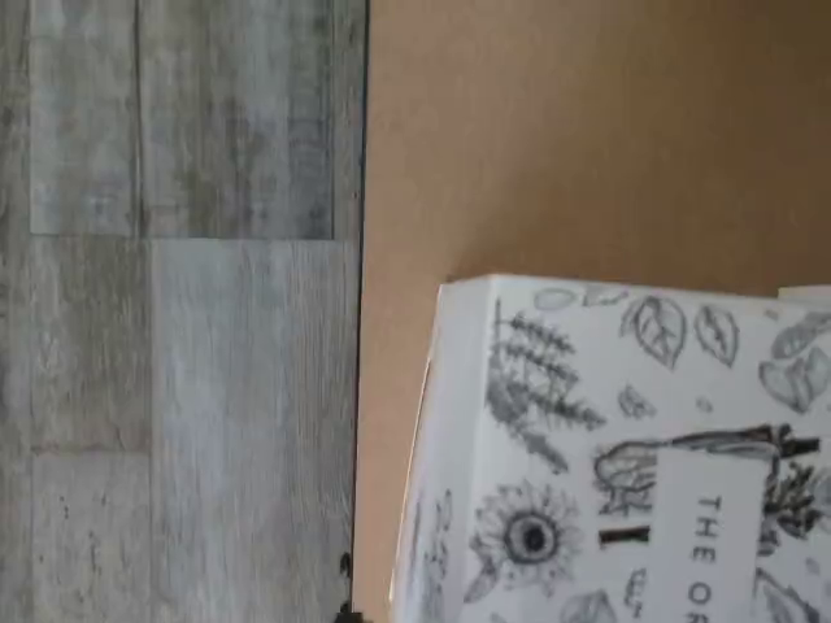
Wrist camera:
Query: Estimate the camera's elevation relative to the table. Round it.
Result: about 29 cm
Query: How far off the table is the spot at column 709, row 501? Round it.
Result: about 19 cm
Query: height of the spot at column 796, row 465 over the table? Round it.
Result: about 19 cm
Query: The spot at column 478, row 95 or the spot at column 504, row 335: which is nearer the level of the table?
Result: the spot at column 478, row 95
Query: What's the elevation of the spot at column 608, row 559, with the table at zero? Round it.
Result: about 19 cm
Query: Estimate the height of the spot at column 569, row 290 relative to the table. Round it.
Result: about 18 cm
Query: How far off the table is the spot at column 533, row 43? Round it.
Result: about 0 cm
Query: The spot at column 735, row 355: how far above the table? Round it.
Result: about 18 cm
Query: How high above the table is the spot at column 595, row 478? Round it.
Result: about 18 cm
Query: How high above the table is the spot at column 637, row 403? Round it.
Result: about 18 cm
